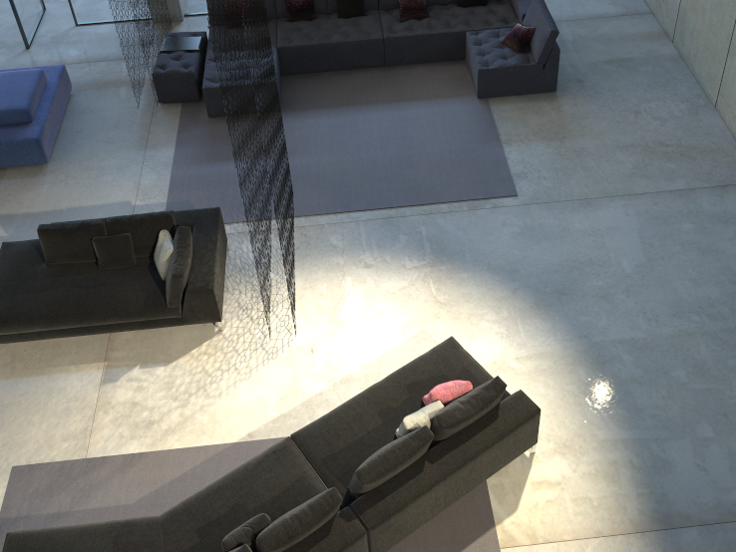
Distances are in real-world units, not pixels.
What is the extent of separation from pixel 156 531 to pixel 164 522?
78mm

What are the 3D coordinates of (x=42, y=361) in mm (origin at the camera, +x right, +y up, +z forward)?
(-2828, -722, 7850)

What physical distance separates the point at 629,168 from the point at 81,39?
7.37 meters

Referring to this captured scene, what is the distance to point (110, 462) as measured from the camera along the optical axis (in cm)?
711

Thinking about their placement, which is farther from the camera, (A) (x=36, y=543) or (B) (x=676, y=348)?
(B) (x=676, y=348)

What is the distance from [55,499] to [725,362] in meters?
5.43

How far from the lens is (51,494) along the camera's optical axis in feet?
22.8

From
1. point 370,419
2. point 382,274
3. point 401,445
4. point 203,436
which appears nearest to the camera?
point 401,445

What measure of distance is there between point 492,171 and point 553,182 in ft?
2.15

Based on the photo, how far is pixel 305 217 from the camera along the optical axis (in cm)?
890

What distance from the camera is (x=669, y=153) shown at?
30.4 ft

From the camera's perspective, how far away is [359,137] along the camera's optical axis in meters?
9.75

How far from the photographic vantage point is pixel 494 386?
6.46 m

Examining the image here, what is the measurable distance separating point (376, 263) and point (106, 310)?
8.11ft

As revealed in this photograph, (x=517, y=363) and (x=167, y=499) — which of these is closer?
(x=167, y=499)

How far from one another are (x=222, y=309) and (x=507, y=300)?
259 cm

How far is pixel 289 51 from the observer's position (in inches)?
410

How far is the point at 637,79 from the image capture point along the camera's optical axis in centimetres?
1023

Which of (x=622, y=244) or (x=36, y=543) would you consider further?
(x=622, y=244)

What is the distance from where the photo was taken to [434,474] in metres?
6.24

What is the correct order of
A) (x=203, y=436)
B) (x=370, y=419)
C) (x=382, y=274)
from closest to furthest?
1. (x=370, y=419)
2. (x=203, y=436)
3. (x=382, y=274)

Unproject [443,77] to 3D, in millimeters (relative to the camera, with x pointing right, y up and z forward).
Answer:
(920, 2422, 10465)

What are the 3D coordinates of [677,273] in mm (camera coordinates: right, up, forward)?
(2858, 27, 8096)
